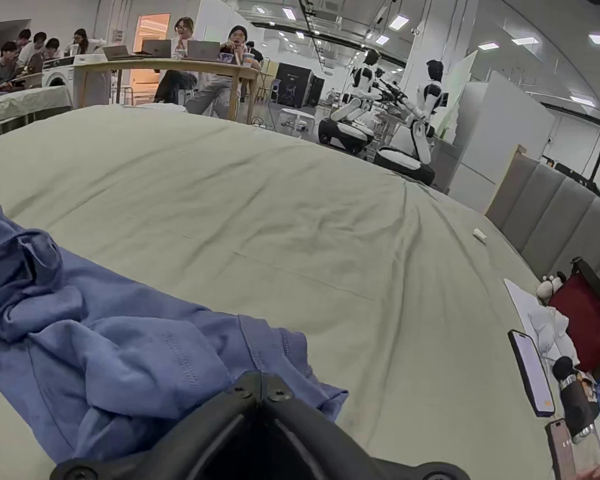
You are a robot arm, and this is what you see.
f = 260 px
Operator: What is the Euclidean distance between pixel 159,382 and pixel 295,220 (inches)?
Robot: 13.0 in
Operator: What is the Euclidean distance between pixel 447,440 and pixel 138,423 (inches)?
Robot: 10.0 in
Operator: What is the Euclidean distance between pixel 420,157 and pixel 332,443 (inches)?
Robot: 123.0 in
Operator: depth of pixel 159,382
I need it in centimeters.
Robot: 9.5 cm
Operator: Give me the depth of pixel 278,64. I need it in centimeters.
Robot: 668.3 cm
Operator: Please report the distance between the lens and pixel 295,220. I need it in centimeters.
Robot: 40.4 cm
